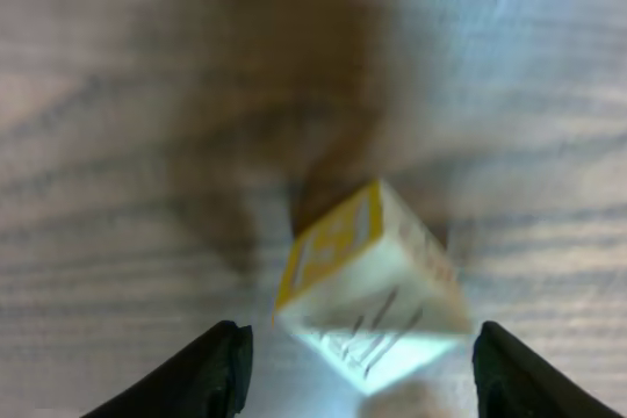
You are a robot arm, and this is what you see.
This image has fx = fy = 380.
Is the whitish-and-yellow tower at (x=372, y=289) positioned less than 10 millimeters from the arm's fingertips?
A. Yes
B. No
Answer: B
